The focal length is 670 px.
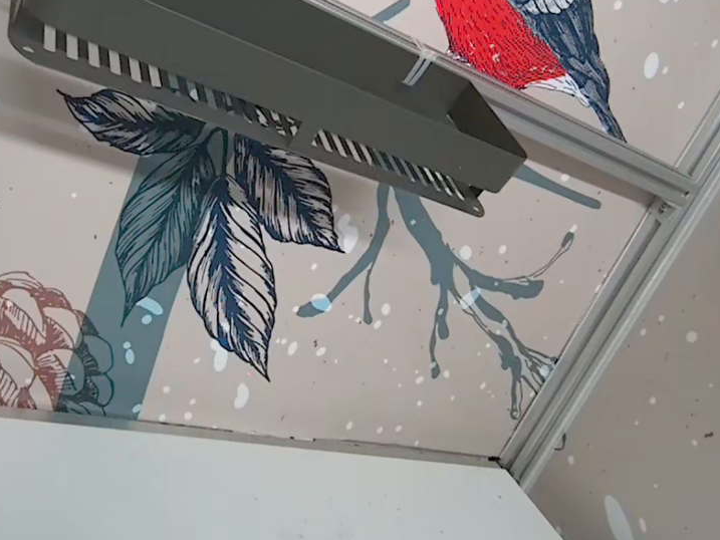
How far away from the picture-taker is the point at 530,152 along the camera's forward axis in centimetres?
80.1

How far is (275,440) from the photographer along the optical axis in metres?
0.790

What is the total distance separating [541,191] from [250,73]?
19.75 inches

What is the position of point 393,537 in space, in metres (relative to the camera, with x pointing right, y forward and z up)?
(0.027, 0.732, -0.254)

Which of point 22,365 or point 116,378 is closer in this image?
point 22,365

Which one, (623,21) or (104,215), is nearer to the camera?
(104,215)

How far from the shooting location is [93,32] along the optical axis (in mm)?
361

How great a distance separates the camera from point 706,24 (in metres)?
0.821

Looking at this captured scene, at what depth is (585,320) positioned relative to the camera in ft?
3.191

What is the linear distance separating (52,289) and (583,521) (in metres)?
0.732

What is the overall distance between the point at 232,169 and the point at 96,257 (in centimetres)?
15.1

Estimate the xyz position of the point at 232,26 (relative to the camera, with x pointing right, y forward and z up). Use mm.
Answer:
(-102, 513, 181)

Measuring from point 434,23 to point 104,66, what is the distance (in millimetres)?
381

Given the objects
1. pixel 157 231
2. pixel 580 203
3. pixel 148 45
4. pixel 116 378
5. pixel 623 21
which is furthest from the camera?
pixel 580 203

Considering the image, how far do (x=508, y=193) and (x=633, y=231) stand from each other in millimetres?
214

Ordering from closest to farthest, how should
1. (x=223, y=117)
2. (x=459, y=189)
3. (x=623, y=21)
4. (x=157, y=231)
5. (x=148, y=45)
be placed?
(x=148, y=45)
(x=223, y=117)
(x=459, y=189)
(x=157, y=231)
(x=623, y=21)

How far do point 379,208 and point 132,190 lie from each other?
0.271m

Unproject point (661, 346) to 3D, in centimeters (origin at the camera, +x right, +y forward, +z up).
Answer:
(36.1, 91.6, -8.3)

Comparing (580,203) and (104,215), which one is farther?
(580,203)

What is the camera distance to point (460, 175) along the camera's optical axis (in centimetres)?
54.6

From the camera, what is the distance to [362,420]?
0.877 m

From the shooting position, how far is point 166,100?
410mm

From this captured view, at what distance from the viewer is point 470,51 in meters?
0.703
